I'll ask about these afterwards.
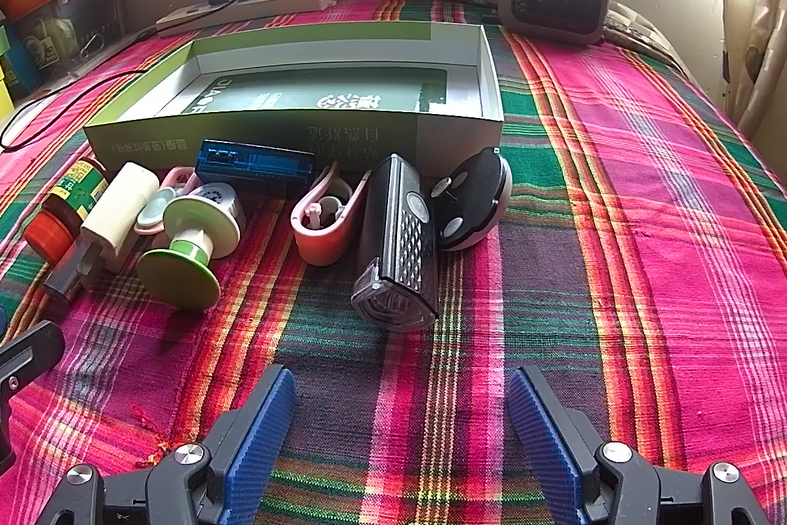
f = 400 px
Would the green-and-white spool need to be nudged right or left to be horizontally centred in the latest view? right
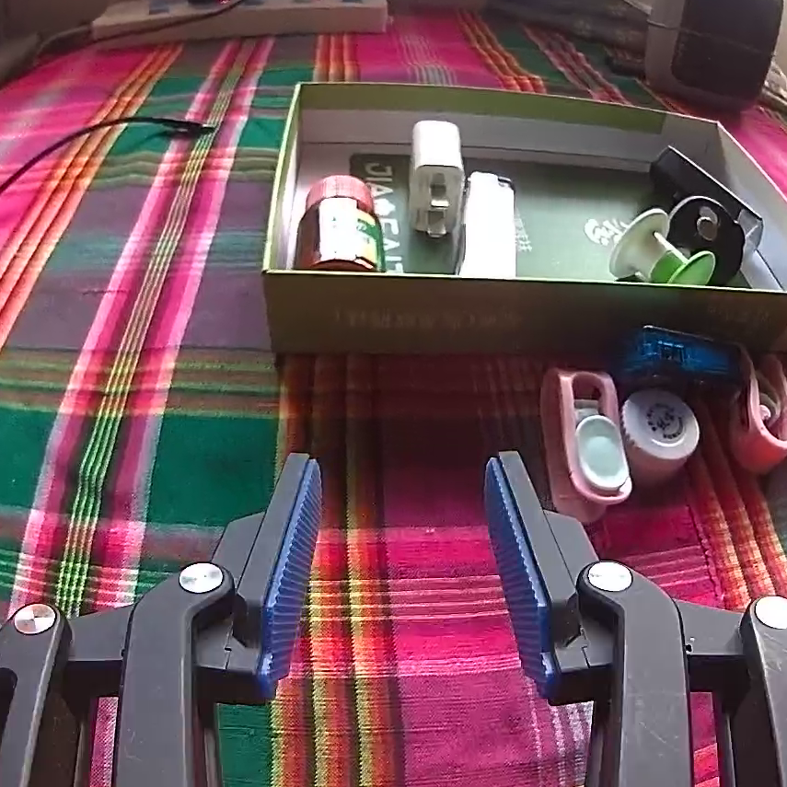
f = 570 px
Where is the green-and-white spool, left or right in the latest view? right
